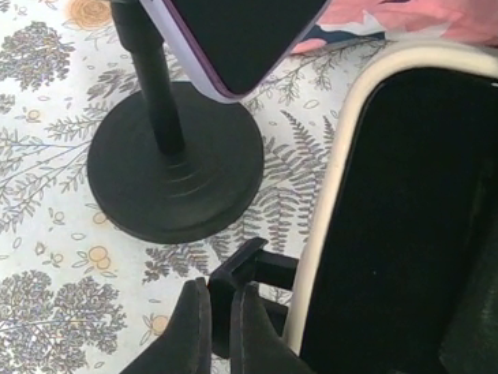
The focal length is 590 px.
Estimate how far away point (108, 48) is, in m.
0.422
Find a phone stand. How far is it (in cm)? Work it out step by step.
Position in the image: (178, 144)
Edges: (105, 116), (261, 141)
Size in pixels = √((261 - 105)² + (141 - 116)²) = 158 px
True size ≈ 10.2 cm
Distance from the camera = focal length × true size / size in pixels = 590 × 10.2 / 158 = 38.1 cm
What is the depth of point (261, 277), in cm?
14.9
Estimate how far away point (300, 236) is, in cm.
35.3
